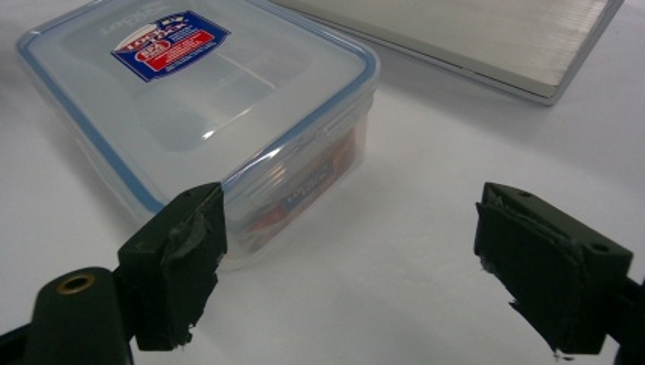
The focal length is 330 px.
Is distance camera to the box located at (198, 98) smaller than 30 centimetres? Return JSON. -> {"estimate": true}
